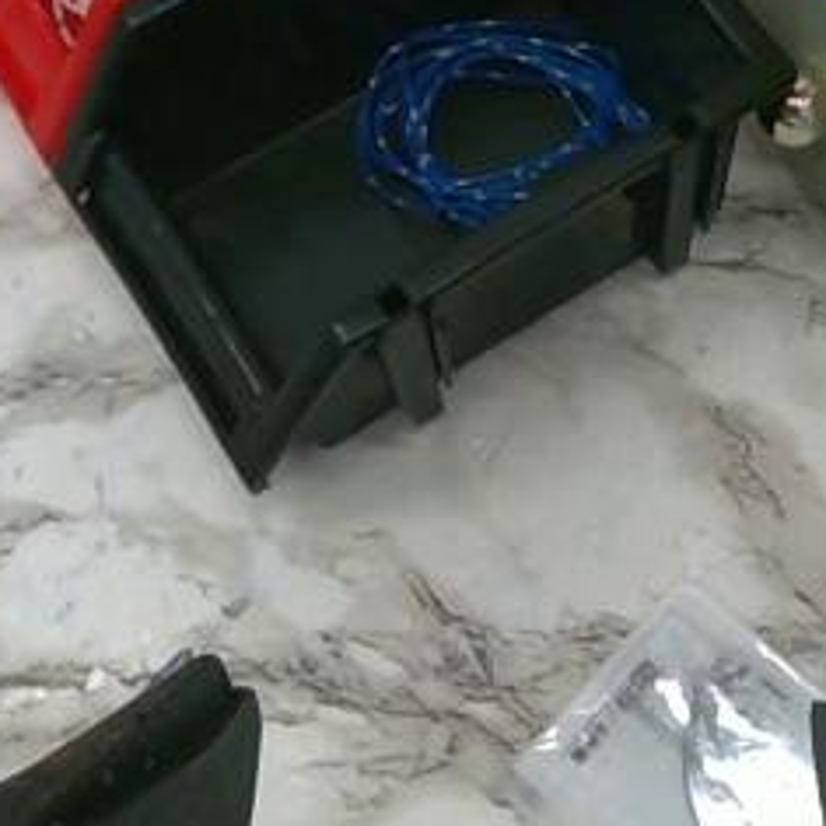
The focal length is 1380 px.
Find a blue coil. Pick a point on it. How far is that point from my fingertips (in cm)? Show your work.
Where the fingertips would meet: pixel (527, 708), depth ≈ 14.9 cm
Blue coil: pixel (488, 54), depth ≈ 43.5 cm
Ahead = object depth − fingertip depth = 43.5 − 14.9 = 28.6 cm
Right of the fingertips ≈ -2.4 cm
Down from the fingertips ≈ -17.0 cm
Straight-line distance = √(ahead² + right² + down²) = √(28.6² + (-2.4)² + (-17.0)²) = 33.4 cm
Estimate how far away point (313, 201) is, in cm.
43.4
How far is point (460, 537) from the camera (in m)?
0.406
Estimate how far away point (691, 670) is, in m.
0.391
